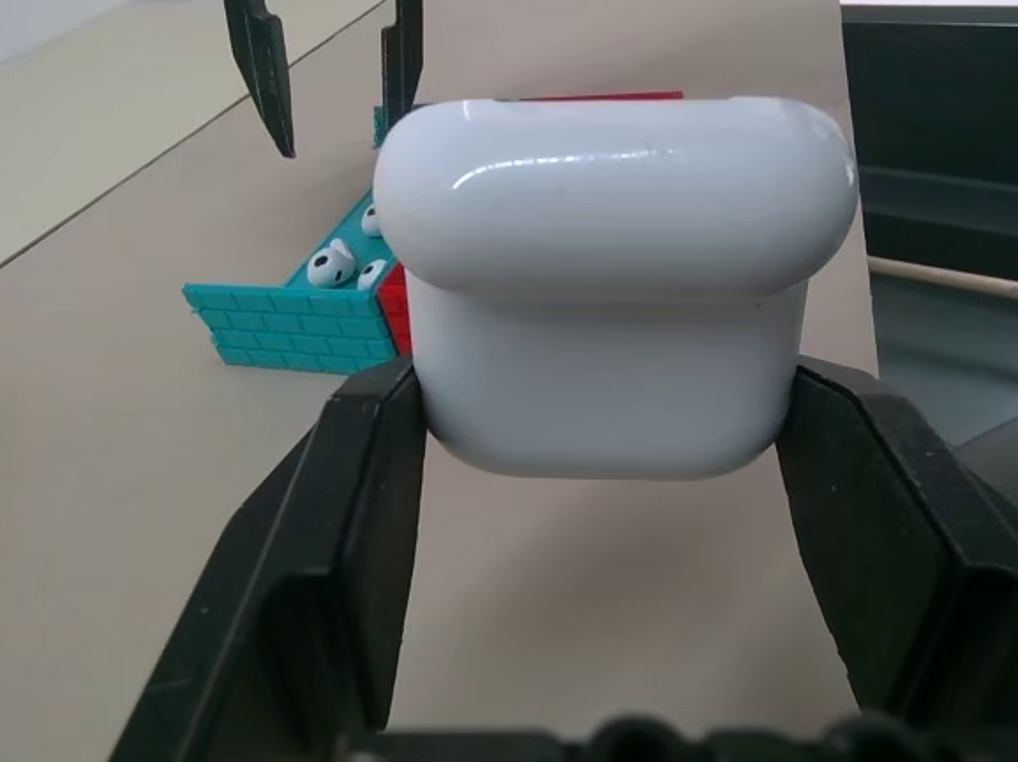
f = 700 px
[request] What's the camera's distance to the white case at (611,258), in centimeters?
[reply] Estimated at 7 centimeters.
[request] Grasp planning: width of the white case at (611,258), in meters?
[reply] Maybe 0.05 meters.
